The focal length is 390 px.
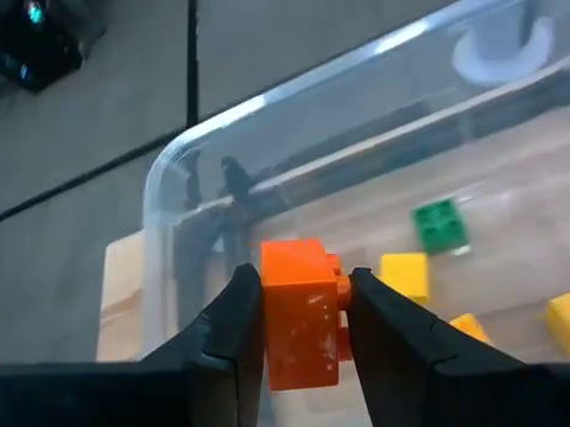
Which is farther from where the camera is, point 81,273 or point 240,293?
point 81,273

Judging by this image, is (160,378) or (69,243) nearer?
(160,378)

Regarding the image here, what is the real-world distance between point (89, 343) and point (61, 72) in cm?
219.6

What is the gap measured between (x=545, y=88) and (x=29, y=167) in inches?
111.86

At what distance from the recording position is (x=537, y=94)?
0.297 meters

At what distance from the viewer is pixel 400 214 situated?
12.60 inches

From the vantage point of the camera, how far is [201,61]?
2.052m

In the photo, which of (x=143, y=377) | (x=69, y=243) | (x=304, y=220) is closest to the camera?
(x=143, y=377)

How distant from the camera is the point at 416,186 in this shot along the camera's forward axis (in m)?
0.324

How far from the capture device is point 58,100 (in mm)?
2633

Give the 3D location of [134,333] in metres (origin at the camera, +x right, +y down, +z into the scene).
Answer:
(-0.152, 0.122, 0.382)

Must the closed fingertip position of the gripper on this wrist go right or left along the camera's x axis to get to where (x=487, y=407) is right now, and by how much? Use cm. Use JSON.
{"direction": "right", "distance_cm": 1.7}

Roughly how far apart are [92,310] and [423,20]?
178.7cm

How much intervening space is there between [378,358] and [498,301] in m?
0.227

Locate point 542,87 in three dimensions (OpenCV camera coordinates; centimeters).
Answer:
(19.3, -9.5, 29.3)

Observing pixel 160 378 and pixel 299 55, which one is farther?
pixel 299 55

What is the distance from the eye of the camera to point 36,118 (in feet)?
8.768

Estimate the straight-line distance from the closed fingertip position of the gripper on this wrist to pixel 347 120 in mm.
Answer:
157

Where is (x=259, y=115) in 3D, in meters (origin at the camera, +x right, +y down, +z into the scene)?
(-0.016, -0.059, 0.234)

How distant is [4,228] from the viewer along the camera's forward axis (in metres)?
2.241

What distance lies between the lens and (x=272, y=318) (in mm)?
94

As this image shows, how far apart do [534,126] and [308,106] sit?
0.646 ft

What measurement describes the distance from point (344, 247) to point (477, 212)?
105mm

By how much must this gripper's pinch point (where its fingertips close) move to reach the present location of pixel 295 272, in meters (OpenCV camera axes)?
(-0.004, -0.005, -0.011)

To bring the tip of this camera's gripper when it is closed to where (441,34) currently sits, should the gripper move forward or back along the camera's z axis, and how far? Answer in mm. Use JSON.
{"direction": "forward", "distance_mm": 88}

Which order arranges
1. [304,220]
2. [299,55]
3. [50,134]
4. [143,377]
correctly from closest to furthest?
[143,377], [304,220], [299,55], [50,134]

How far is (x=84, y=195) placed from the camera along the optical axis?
2.025 metres
